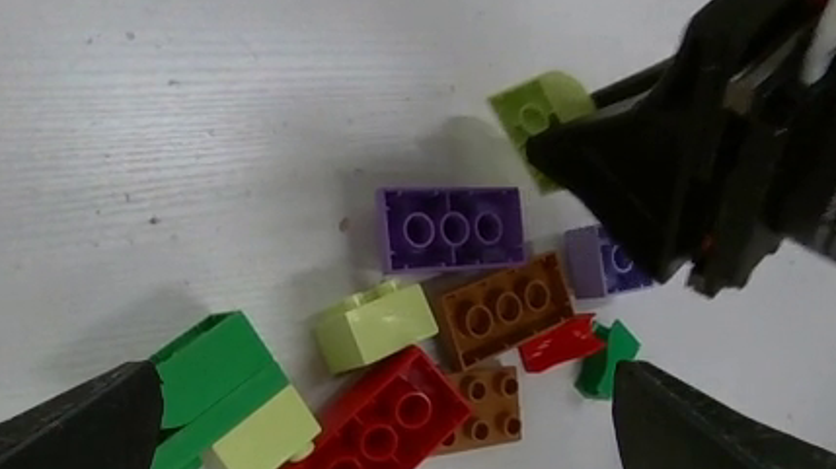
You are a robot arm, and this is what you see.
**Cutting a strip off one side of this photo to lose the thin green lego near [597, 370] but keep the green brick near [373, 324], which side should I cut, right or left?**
Right.

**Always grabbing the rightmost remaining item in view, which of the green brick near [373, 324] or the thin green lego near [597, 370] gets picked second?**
The green brick.

